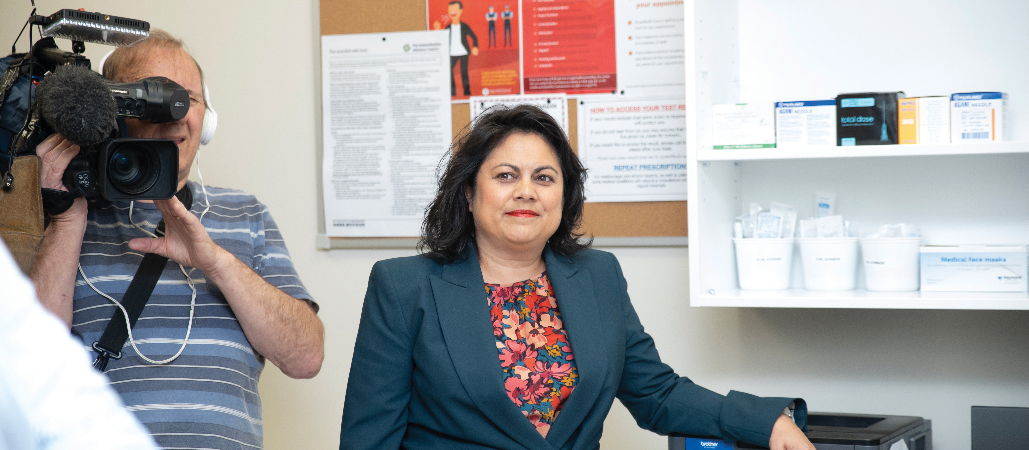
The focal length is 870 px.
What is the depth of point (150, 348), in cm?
120.6
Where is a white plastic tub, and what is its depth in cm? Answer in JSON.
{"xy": [829, 263], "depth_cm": 155.6}
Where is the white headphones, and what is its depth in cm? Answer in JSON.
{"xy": [207, 110], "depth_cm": 134.8}
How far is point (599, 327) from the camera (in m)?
1.308
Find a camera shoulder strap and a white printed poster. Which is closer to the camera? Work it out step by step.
Camera shoulder strap: at (134, 298), depth ≈ 120.9 cm
White printed poster: at (383, 130), depth ≈ 192.2 cm
Depths: 120.9 < 192.2
Closer: camera shoulder strap
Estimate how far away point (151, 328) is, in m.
1.218
